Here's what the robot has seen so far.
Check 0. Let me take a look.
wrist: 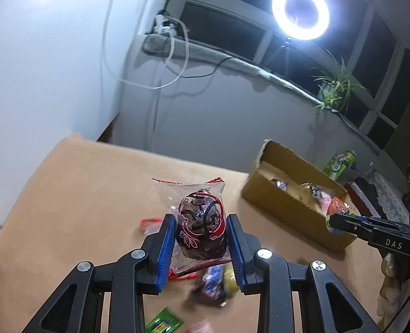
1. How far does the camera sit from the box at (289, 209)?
Approximately 28.0cm.
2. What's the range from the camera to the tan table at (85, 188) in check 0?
Approximately 21.8cm.
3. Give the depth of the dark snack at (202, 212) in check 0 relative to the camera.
Approximately 10.5cm.
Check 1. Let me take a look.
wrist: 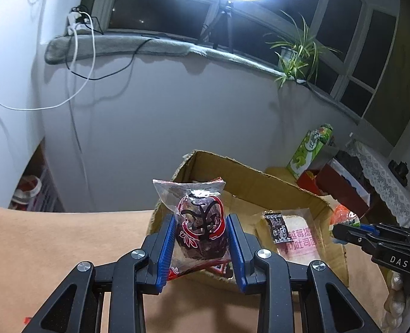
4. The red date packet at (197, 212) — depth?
Approximately 10.5cm.
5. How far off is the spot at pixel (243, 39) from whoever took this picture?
Approximately 111.4cm.
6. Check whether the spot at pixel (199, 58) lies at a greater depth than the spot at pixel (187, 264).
Yes.
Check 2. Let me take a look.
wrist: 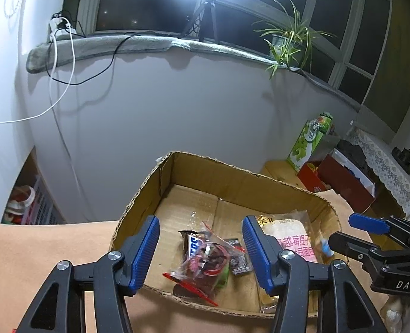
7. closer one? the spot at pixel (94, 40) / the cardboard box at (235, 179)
The cardboard box at (235, 179).
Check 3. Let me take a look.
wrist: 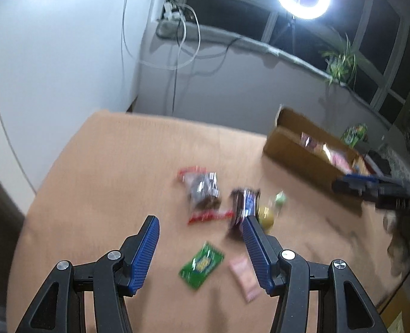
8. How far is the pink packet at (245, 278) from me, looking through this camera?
Approximately 16.1cm.
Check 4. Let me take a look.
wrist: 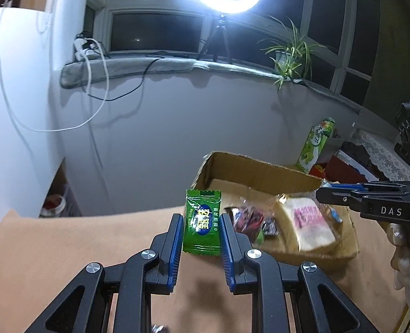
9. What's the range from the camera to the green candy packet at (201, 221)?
Approximately 11.6cm.
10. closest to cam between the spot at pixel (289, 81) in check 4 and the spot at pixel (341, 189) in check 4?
The spot at pixel (341, 189) in check 4.
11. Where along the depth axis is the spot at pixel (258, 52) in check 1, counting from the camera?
Approximately 120.4cm.
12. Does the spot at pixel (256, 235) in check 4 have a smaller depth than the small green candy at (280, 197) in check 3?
Yes.
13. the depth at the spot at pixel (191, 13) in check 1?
Approximately 92.3cm.
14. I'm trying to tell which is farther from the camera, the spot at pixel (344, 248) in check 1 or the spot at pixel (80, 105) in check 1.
The spot at pixel (80, 105) in check 1.
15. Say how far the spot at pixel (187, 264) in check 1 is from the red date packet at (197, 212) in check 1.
Approximately 3.5cm.
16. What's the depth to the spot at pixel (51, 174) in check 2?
Approximately 52.6cm.
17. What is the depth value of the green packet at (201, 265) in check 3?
Approximately 16.3cm.
